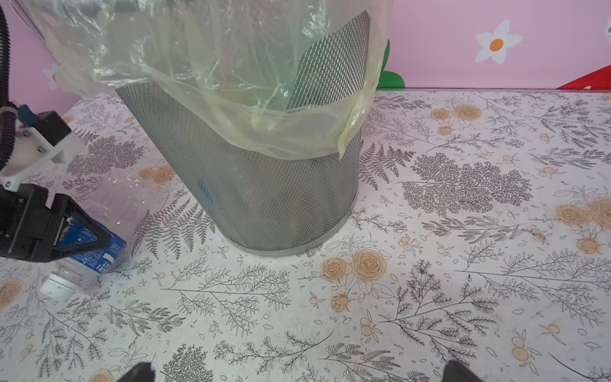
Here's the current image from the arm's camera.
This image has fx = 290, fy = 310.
[request] What is the distance between the camera and the bin seen at (269,193)?
A. 47.7 cm B. 26.6 cm C. 14.9 cm
[reply] B
[request] I'd like to know how much farther the spot at (487,124) is than the spot at (364,323) from where the camera is.
A. 1.6 cm B. 3.4 cm C. 7.4 cm D. 16.1 cm
[reply] D
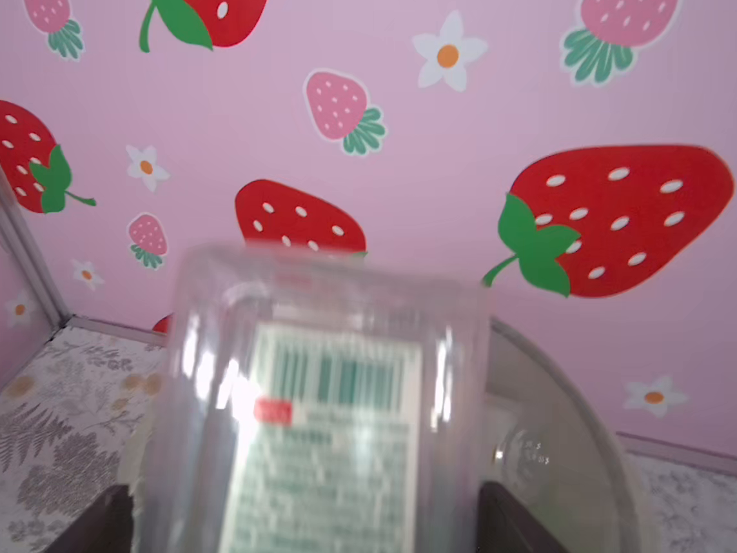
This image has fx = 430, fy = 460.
[request] What is the distance between the camera and the spot at (438,44)?
A. 40.0 cm B. 24.8 cm
[reply] A
[request] I'd like to know how much farther the spot at (35,164) is than the white printed label seen at (315,456) from where the camera is.
A. 48.1 cm B. 11.0 cm C. 23.0 cm D. 100.5 cm
[reply] A
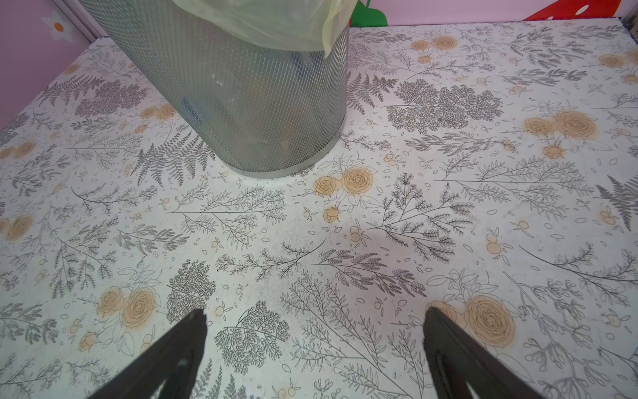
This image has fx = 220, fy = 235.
[request] What is the distance between the camera and the spot at (260,227)?
A. 27.5 cm B. 49.8 cm C. 15.2 cm
[reply] A
[request] I'd like to know how much farther the bin seen at (259,103) is than the spot at (131,366) from where the camera is.
A. 54.6 cm B. 112.1 cm C. 26.6 cm D. 13.0 cm
[reply] D
